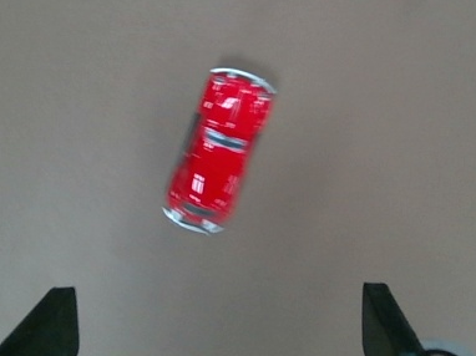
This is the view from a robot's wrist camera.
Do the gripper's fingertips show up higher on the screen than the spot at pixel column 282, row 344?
yes

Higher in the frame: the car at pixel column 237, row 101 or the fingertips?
the car at pixel column 237, row 101

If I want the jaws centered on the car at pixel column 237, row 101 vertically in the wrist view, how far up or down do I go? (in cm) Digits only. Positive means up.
6

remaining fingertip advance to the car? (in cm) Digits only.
15

